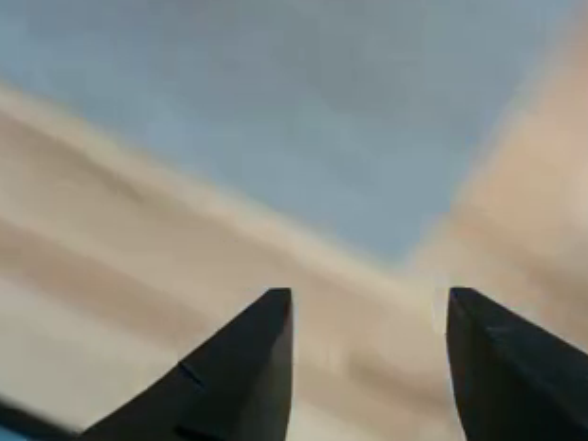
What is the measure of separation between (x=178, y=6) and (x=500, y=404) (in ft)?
0.596

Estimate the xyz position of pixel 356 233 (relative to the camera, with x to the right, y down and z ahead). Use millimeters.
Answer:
(26, 5, 251)

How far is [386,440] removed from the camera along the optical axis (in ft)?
1.008

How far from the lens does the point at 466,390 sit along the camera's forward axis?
0.308 feet

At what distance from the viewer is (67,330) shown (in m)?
0.298

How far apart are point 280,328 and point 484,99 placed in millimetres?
156

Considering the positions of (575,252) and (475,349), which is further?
(575,252)

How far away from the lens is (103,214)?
0.874 ft

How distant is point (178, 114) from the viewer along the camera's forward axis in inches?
9.34

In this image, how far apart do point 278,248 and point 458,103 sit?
0.313ft

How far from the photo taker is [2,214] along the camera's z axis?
0.890ft

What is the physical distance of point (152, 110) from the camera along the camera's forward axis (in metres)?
0.239

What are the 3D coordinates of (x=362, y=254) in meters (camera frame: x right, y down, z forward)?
(0.029, 0.014, 0.256)

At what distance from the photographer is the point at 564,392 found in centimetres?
6.7

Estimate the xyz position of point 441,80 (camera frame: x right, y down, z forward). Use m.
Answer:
(0.052, -0.049, 0.214)

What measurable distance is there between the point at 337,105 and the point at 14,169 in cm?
14.0

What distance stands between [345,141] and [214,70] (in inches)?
2.15

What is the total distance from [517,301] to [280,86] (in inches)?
5.24

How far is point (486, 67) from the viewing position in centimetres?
21.0

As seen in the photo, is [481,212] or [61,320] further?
[61,320]

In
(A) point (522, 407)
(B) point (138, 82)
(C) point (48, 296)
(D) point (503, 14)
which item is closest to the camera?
(A) point (522, 407)

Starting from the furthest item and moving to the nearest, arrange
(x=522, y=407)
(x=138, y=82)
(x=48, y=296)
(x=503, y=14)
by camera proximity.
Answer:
(x=48, y=296)
(x=138, y=82)
(x=503, y=14)
(x=522, y=407)

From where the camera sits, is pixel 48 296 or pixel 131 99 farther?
pixel 48 296
